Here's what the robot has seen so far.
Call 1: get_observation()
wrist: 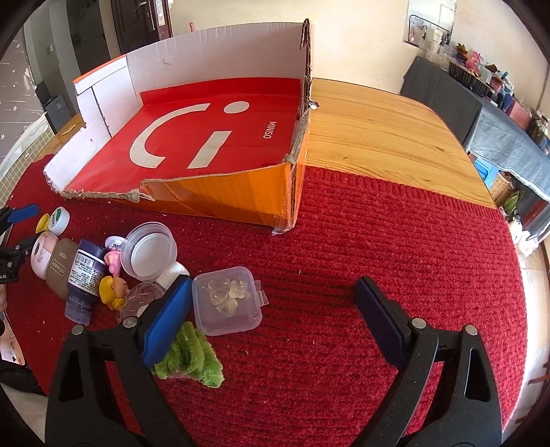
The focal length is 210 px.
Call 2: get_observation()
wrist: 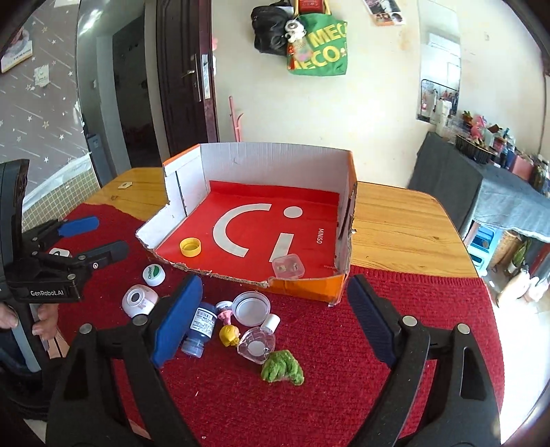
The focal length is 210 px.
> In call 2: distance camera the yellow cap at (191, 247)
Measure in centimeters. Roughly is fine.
Approximately 29 centimetres.
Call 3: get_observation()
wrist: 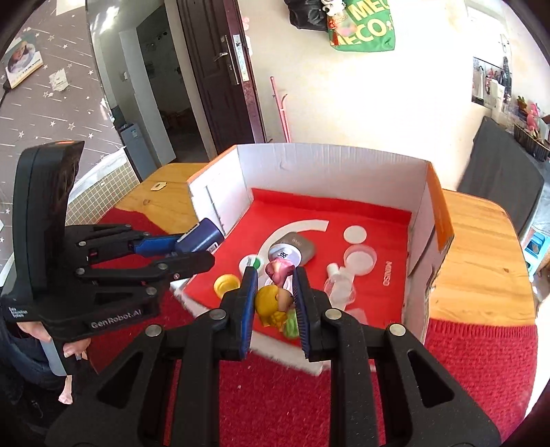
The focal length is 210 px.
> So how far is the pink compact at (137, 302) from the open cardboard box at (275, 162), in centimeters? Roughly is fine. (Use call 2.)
About 30 centimetres apart.
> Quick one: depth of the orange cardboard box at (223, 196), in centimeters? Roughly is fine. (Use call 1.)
Around 10 centimetres.
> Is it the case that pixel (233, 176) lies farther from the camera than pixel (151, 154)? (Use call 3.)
No.
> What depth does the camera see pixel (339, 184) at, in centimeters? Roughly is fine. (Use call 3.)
I'd say 28 centimetres.
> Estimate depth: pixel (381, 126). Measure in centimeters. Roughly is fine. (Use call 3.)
Maybe 103 centimetres.
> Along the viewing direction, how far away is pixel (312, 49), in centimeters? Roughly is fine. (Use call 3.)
The depth is 88 centimetres.
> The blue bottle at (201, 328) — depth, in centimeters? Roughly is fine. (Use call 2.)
It's about 18 centimetres away.
